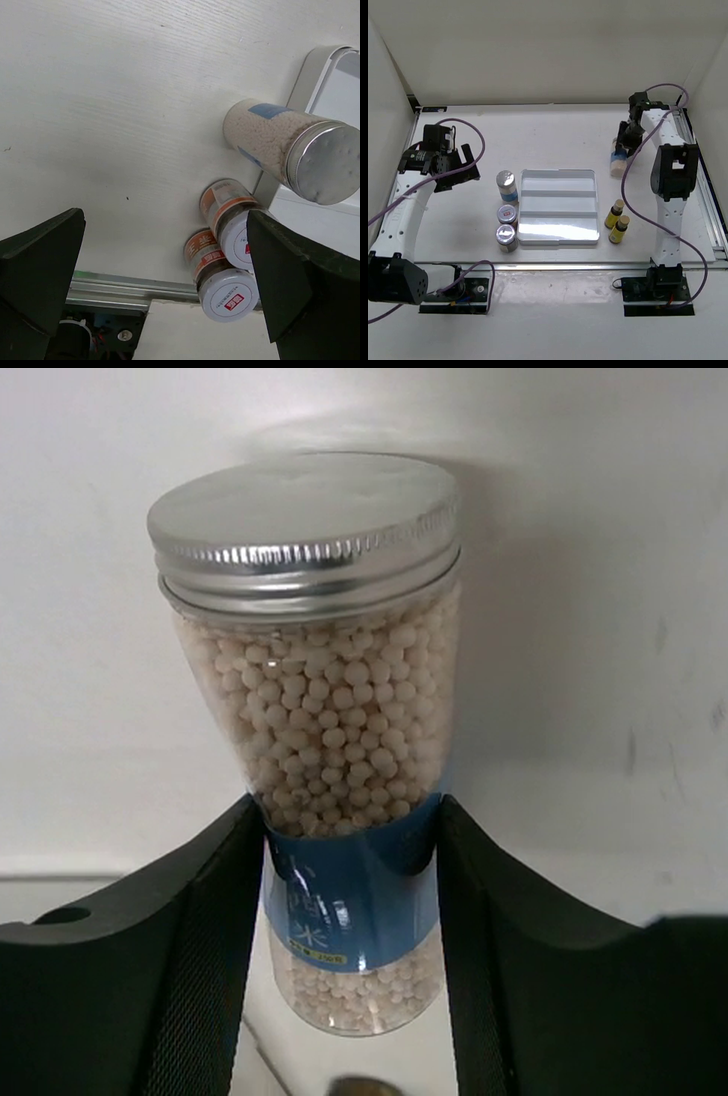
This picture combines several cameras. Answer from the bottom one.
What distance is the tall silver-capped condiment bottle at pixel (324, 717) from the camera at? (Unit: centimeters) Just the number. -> 11.1
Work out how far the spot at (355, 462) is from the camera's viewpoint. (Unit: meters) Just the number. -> 0.125
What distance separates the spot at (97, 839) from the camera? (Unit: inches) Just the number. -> 9.0
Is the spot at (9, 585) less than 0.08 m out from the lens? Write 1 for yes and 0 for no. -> 0
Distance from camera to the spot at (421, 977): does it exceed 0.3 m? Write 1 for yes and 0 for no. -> 0
